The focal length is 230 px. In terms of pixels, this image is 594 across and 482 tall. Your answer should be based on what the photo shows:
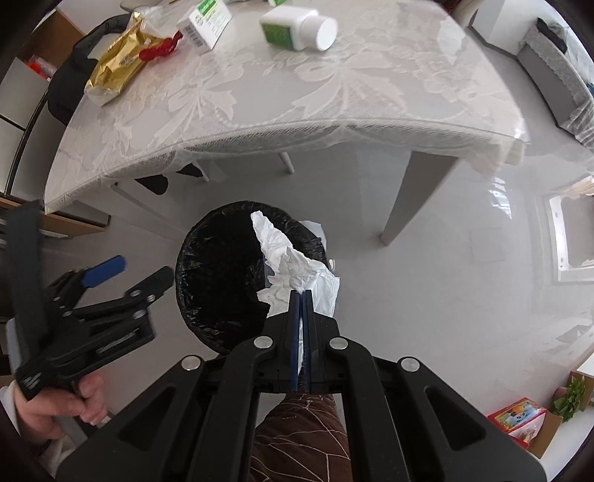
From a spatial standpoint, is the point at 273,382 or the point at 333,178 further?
the point at 333,178

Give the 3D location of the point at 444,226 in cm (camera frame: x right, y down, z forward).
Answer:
(59.8, -6.7, 83.3)

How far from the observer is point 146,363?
92.4cm

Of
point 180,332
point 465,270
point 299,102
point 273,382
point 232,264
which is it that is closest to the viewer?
point 273,382

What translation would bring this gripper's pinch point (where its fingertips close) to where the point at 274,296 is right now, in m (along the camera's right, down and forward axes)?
(-0.020, 0.001, 0.025)

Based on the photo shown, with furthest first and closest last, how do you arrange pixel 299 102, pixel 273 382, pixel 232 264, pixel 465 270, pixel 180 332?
pixel 180 332 → pixel 465 270 → pixel 232 264 → pixel 299 102 → pixel 273 382

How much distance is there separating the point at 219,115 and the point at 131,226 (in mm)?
1267

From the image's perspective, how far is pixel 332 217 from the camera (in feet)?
2.960

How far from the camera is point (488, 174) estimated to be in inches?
6.34

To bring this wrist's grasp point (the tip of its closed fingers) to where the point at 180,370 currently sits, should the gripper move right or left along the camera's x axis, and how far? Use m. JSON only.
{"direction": "left", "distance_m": 0.041}

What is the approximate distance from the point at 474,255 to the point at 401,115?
95.1 cm

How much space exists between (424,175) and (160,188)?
3.013ft

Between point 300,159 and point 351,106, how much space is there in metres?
0.848

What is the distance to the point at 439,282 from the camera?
80.3 centimetres

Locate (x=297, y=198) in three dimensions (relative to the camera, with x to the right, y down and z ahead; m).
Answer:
(-0.018, -0.178, 0.931)

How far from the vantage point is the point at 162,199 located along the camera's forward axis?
3.397ft

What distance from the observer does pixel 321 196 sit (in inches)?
36.23

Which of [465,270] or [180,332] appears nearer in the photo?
[465,270]

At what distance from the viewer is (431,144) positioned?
15.6cm

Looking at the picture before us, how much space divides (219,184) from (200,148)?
892 millimetres

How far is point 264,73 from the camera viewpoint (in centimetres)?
16.8

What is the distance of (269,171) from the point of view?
3.171 feet

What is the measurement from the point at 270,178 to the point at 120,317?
918 millimetres

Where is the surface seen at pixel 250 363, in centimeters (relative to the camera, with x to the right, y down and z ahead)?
(-1.7, 3.9, 6.5)

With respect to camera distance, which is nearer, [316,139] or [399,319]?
[316,139]

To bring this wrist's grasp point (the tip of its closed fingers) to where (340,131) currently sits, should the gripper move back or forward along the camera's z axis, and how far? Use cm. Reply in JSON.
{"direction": "forward", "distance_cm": 2.7}

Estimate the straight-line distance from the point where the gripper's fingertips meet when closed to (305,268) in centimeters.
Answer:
2.7
